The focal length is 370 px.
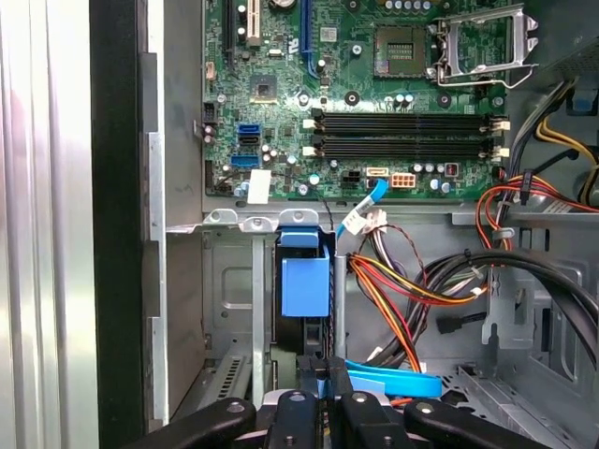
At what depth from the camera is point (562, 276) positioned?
0.219 meters

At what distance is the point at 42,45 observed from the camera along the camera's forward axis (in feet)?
0.485

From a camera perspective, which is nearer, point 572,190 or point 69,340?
point 69,340

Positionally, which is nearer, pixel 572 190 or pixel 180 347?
pixel 180 347

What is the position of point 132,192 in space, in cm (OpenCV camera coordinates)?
(-6.7, -1.5, 14.8)

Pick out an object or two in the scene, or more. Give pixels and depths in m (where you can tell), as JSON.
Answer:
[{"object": "flat blue cable", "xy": [393, 378]}, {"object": "disk", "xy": [303, 280], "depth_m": 0.166}]

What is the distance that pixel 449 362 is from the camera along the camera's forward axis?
32.8cm

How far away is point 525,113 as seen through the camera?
312 millimetres

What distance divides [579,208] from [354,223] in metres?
0.165

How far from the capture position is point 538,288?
0.265 meters

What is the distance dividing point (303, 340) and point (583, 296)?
16.3cm

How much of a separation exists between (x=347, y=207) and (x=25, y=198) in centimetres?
22.5

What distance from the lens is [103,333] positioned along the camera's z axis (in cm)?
15.0

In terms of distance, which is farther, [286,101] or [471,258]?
[286,101]

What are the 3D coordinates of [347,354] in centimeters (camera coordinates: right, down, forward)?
(4.2, 11.0, 32.4)

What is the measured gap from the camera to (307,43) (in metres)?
0.291

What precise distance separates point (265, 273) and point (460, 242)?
8.35 inches

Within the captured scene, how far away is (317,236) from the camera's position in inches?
6.40
